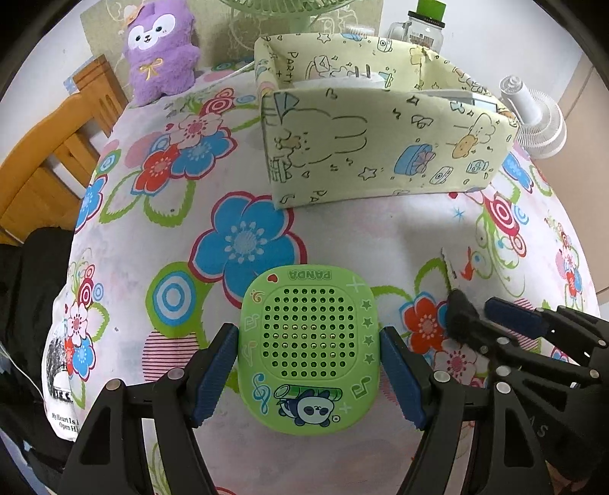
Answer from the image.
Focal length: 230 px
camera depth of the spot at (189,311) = 14.6 cm
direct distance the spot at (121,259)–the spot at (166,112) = 24.0 cm
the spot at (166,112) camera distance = 24.3 cm
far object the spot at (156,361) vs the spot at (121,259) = the spot at (121,259)
